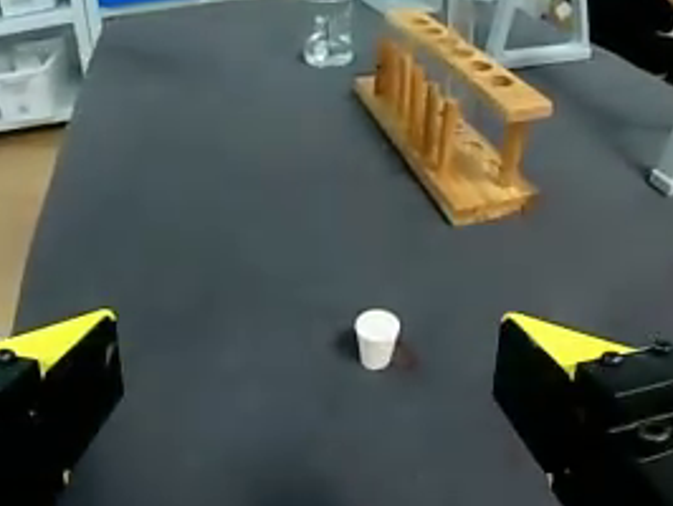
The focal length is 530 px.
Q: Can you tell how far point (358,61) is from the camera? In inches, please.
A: 24.0
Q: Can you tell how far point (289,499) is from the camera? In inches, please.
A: 8.6
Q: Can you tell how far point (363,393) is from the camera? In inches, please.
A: 10.4
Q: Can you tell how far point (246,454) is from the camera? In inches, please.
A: 9.3
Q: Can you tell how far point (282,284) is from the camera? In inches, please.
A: 12.8
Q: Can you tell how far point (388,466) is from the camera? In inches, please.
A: 9.1
